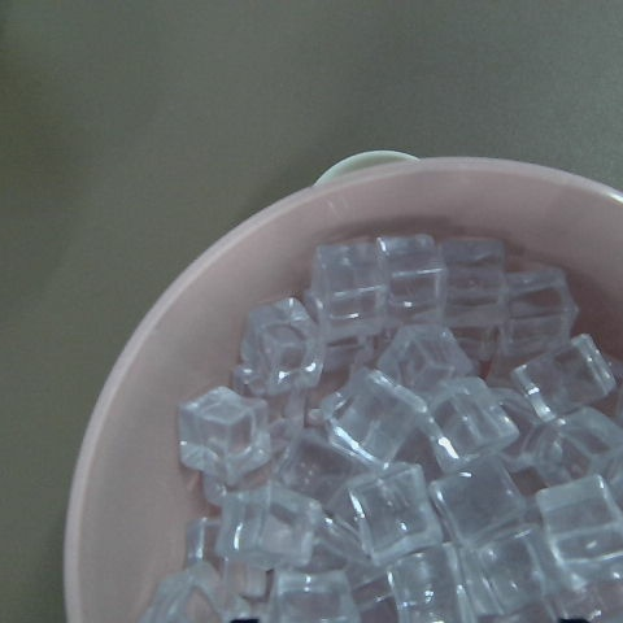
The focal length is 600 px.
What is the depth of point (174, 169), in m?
0.270
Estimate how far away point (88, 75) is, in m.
0.277
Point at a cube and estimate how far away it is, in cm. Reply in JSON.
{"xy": [397, 522], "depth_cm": 18.5}
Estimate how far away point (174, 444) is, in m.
0.193
